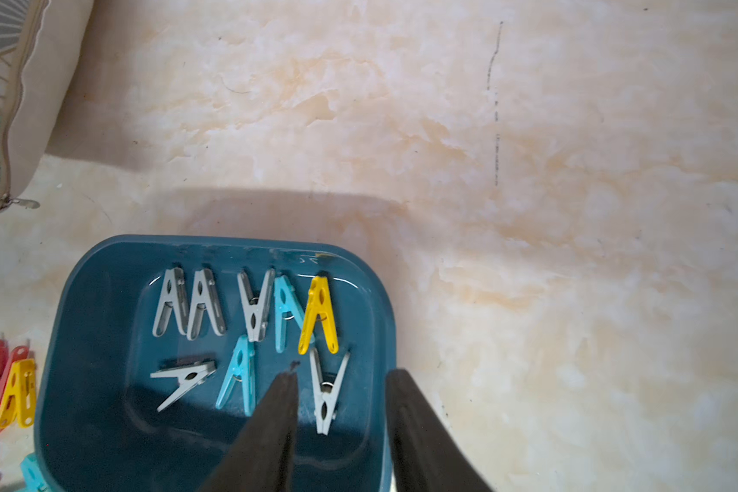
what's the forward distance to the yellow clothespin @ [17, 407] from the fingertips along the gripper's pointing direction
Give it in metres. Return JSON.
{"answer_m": 0.108}
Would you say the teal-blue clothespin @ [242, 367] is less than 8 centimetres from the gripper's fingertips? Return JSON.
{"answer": false}
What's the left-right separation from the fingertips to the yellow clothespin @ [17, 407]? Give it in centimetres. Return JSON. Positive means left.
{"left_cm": 29.8}
